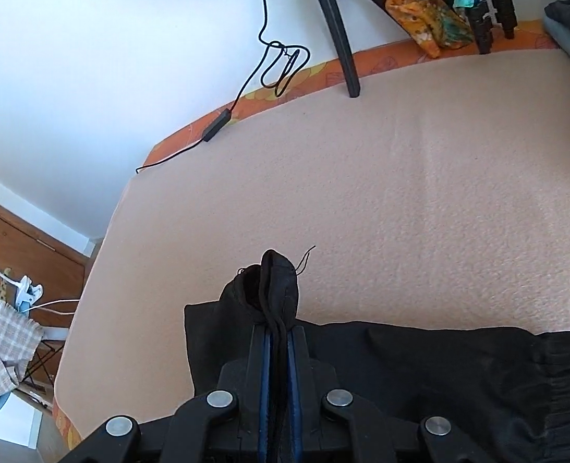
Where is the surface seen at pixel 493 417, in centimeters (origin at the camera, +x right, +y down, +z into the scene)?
(11.3, 9.6, 12.3)

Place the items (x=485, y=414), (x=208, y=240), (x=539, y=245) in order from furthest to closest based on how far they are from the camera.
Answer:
(x=208, y=240), (x=539, y=245), (x=485, y=414)

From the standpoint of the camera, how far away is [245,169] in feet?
1.290

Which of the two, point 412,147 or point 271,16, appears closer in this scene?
point 412,147

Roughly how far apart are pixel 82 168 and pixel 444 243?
3.276 ft

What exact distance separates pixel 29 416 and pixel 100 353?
171.7 cm

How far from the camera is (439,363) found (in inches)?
6.28

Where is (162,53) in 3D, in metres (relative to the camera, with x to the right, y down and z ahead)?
(-0.195, -0.295, 0.442)

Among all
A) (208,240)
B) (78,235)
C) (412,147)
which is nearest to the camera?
(412,147)

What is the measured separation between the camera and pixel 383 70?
1.155 ft

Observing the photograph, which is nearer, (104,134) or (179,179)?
(179,179)

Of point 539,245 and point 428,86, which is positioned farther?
point 428,86

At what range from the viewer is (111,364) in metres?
0.361

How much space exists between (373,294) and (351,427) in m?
0.170

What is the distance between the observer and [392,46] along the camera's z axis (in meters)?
0.369

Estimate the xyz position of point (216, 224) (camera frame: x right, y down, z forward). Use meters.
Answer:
(-0.080, -0.009, 0.370)

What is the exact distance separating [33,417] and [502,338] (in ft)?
7.184

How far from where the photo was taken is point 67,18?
0.364 meters

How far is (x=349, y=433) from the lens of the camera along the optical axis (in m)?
0.062

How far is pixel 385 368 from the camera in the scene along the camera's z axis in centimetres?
17.1

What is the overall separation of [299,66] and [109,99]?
39.6 centimetres

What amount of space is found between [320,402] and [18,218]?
6.412 ft

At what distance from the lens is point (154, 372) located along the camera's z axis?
1.015ft
